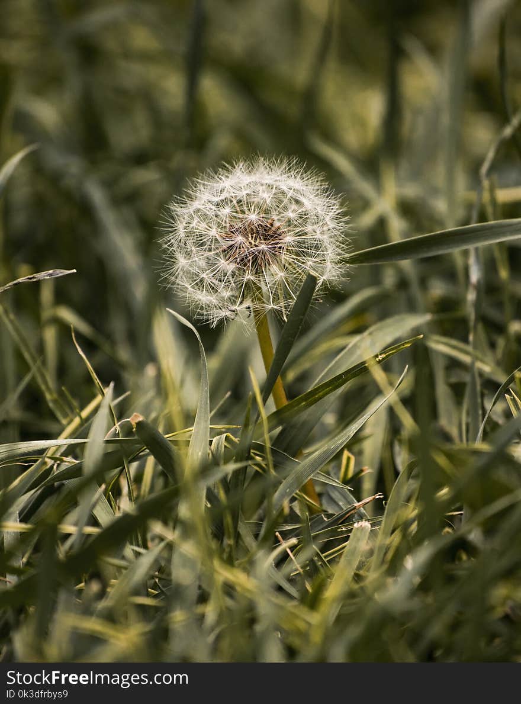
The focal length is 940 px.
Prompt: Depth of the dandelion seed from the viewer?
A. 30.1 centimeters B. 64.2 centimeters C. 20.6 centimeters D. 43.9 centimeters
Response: C

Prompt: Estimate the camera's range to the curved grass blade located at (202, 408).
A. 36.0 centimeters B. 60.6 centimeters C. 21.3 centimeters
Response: C

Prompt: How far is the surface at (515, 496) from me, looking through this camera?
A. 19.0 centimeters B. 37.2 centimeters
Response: A

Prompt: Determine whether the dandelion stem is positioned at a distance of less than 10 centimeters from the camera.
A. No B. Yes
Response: A

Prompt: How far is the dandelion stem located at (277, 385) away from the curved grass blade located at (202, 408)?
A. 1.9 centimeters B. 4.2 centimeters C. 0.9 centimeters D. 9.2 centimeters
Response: A

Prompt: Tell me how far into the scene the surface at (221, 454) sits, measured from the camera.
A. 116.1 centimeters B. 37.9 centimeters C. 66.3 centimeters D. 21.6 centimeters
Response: D

